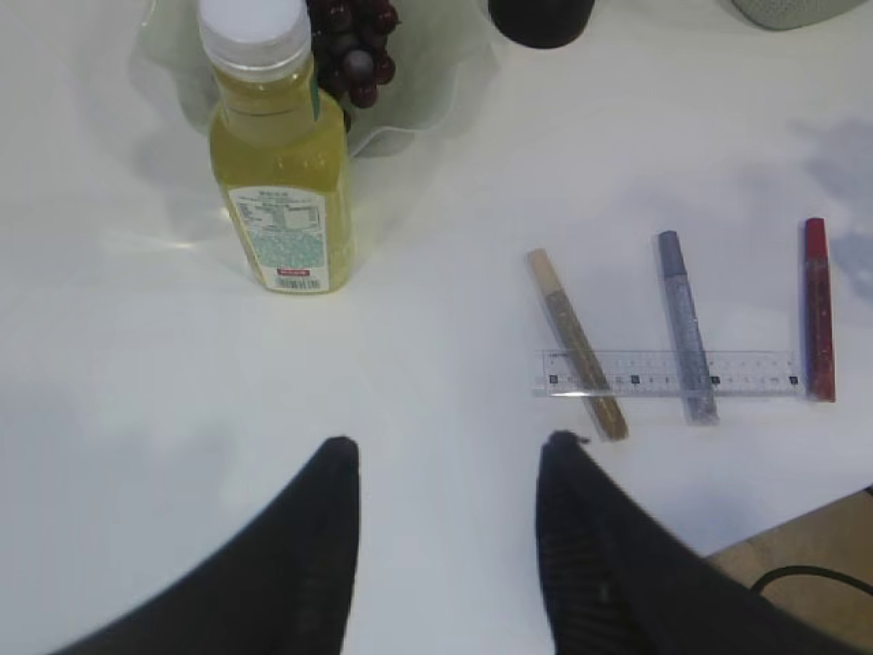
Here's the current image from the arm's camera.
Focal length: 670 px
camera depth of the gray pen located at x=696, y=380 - 0.414 meters.
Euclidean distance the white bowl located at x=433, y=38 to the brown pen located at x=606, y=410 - 0.279 meters.
